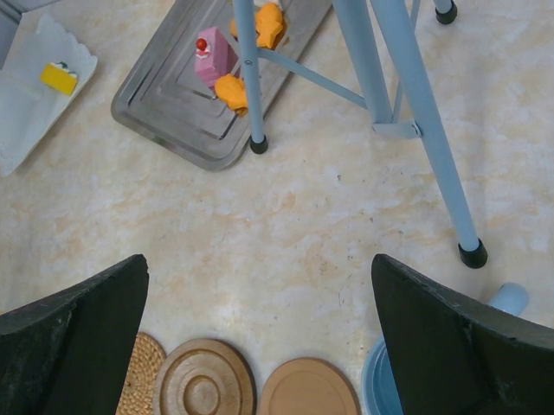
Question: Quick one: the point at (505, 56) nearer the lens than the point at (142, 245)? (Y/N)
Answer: Y

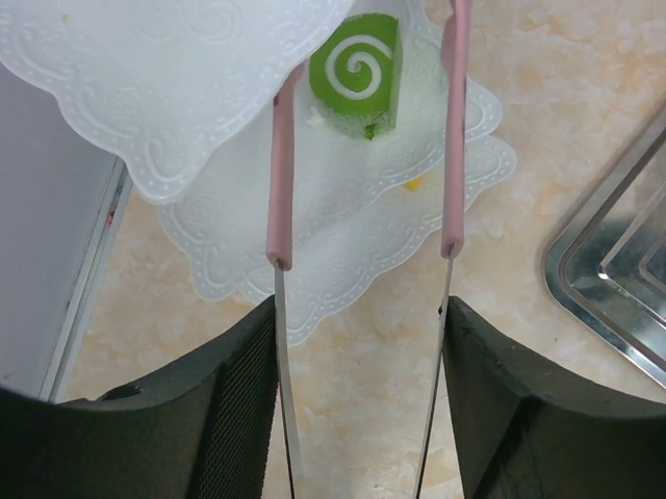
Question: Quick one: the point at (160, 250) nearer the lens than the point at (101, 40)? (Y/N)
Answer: N

